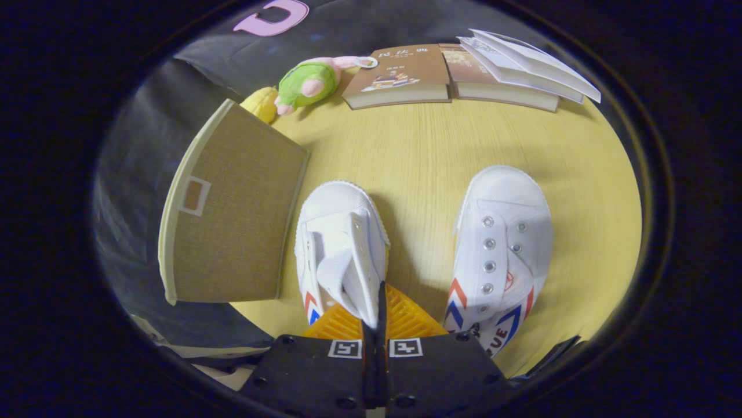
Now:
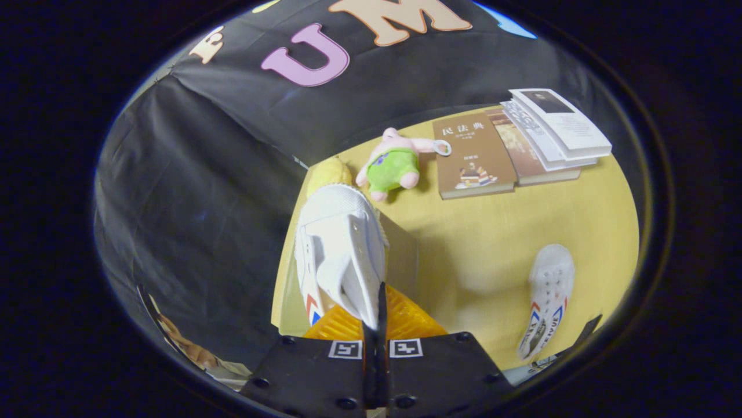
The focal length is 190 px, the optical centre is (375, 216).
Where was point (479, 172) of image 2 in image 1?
[399, 76]
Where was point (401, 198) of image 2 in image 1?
[313, 113]
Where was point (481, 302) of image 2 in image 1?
hidden
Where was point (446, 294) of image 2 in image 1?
hidden
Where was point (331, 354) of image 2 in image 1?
on the gripper
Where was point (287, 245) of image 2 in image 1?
hidden
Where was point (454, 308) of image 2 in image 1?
hidden
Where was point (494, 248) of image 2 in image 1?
[400, 166]
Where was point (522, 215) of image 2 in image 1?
[454, 127]
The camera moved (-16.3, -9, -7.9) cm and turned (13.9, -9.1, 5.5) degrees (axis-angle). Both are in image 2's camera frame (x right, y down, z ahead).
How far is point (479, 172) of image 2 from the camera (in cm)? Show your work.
Match in image 1: (399, 76)
Lens distortion: too large to triangulate
Depth ≈ 34.8 cm
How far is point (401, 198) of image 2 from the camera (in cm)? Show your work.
Match in image 1: (313, 113)
Lens distortion: too large to triangulate
Depth ≈ 47.6 cm
